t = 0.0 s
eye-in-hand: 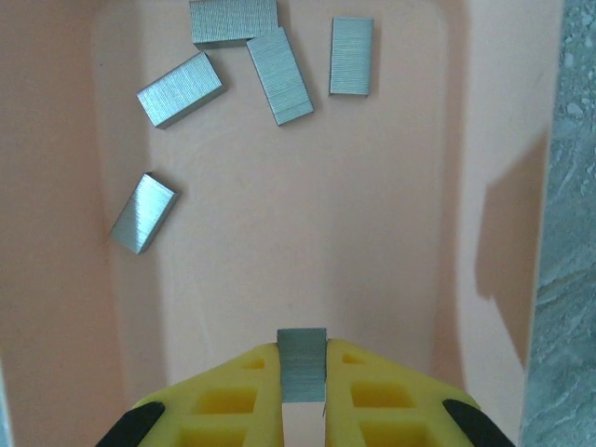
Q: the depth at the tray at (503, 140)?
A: 0.090 m
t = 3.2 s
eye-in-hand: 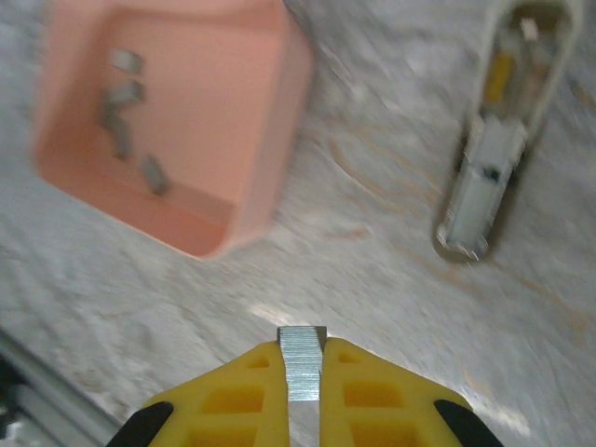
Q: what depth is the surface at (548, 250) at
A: 0.149 m
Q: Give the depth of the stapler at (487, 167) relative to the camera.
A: 0.140 m
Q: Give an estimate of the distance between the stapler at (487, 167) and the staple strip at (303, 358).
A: 0.104 m
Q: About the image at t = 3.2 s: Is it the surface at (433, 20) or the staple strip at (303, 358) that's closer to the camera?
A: The staple strip at (303, 358)
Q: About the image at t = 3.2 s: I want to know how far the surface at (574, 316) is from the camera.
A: 0.145 m
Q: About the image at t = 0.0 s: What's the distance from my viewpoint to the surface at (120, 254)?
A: 0.129 m
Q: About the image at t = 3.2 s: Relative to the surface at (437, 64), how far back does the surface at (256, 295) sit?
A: 0.051 m
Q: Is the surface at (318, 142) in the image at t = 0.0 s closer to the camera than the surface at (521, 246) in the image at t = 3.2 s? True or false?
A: True
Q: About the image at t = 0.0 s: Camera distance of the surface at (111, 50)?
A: 0.117 m
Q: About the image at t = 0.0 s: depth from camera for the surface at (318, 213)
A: 0.125 m
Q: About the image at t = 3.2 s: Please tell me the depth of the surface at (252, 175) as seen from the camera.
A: 0.166 m
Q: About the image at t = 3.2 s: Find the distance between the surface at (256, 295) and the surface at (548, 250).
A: 0.149 m
